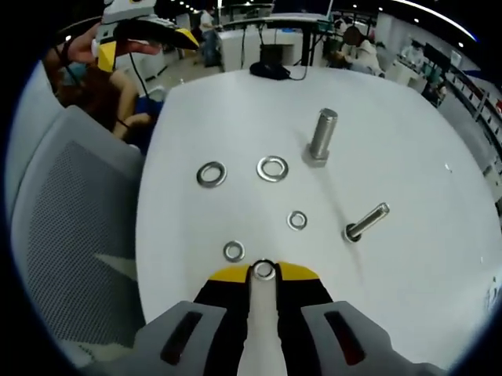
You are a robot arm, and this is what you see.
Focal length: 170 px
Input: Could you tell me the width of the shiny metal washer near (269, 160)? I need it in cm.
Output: 3.6 cm
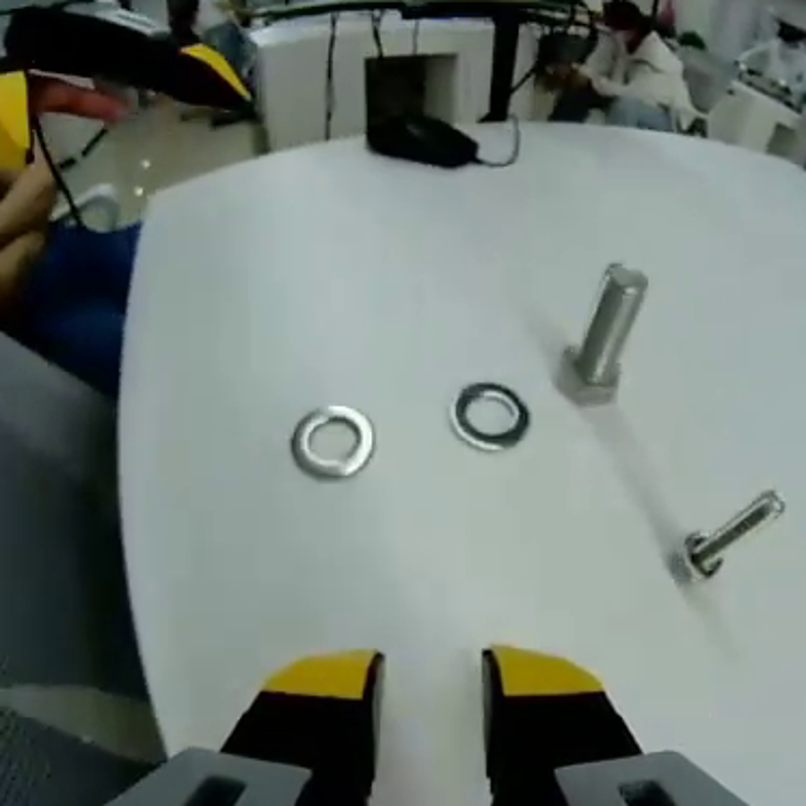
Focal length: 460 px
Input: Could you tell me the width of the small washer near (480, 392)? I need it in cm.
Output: 3.4 cm
